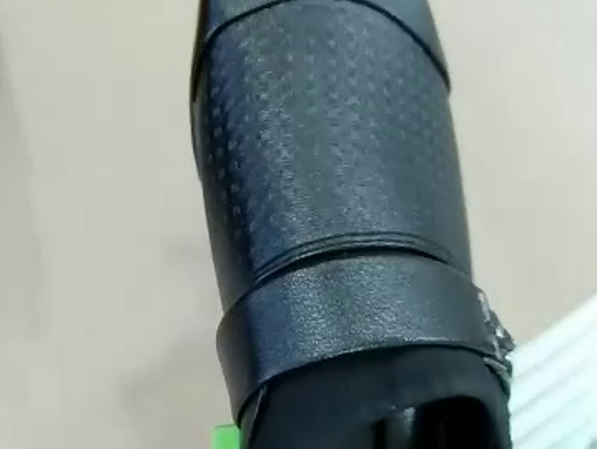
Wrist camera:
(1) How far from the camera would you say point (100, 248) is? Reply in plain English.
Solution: The depth is 37.7 cm.
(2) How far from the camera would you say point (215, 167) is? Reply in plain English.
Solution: Roughly 14.9 cm.
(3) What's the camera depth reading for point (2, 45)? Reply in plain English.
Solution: That's 37.9 cm.
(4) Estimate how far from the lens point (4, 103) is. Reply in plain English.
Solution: Estimated at 37.5 cm.
